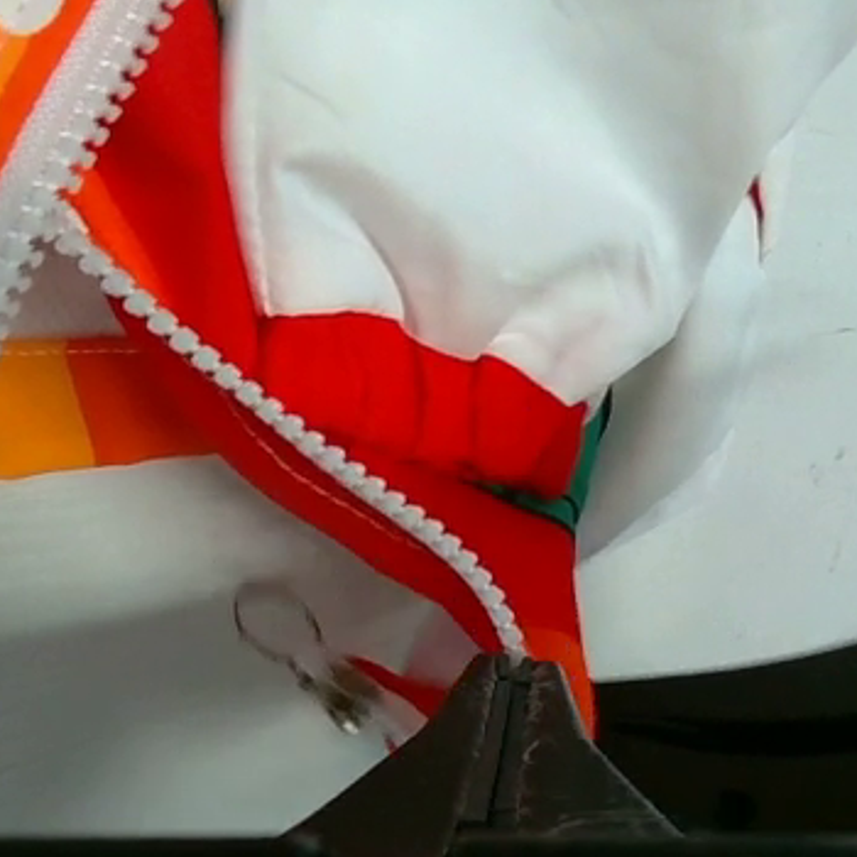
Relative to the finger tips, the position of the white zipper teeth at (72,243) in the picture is higher.
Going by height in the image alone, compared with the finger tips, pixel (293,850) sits lower.
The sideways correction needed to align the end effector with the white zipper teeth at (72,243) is 5.8 cm left.
